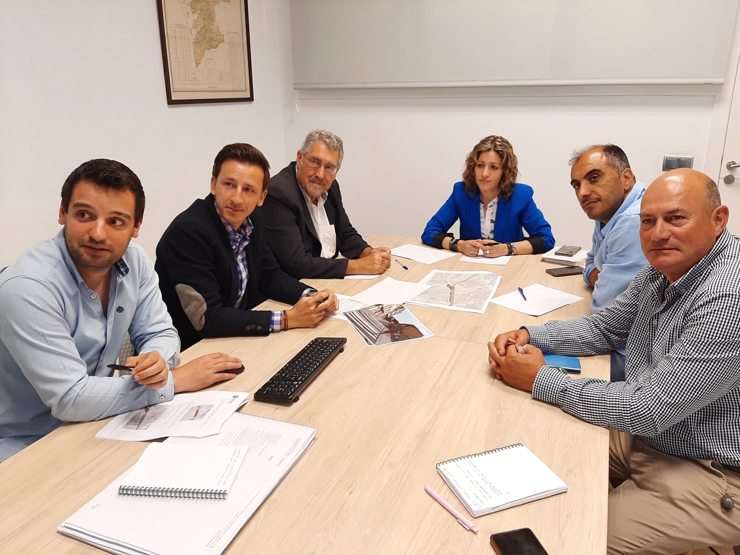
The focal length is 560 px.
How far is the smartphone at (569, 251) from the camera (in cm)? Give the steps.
Opposite edges: (554, 254), (581, 248)
True size across the line of sight ~ 13.2 cm
Size in the image = sqrt((581 - 554)**2 + (254 - 248)**2) = 28 px
Distance = focal length * true size / size in the image = 560 * 13.2 / 28 = 264.0 cm
